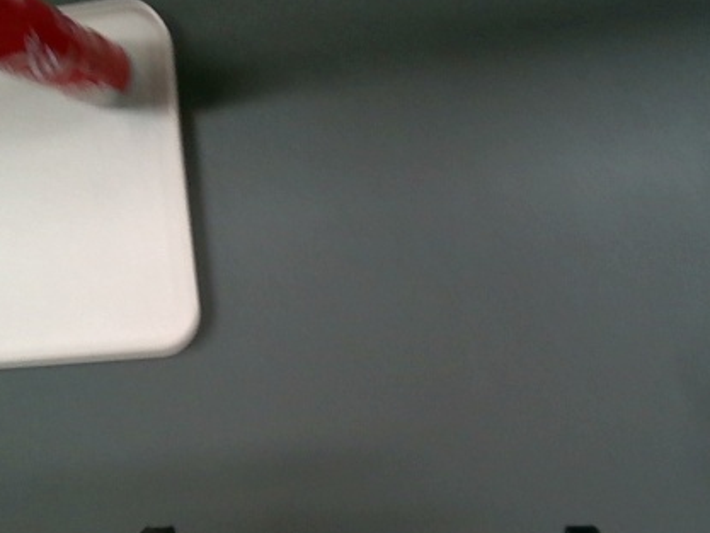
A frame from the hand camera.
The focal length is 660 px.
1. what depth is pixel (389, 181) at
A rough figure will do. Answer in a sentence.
In camera coordinates, pixel (389, 181) has a depth of 488 millimetres.
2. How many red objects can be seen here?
There is one red object.
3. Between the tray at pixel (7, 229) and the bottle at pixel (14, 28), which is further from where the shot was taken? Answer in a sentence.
Ranking the bottle at pixel (14, 28) and the tray at pixel (7, 229) by depth, the farther comes out as the tray.
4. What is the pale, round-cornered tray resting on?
A dark grey surface.
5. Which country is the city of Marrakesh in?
Morocco.
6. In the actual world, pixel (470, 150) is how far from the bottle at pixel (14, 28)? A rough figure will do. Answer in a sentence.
The bottle at pixel (14, 28) lies at a distance from pixel (470, 150) of about 297 millimetres.
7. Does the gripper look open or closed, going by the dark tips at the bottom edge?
Open, with the tips far apart.
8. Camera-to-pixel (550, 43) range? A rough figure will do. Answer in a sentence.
Looking through the camera, pixel (550, 43) is about 466 millimetres away.
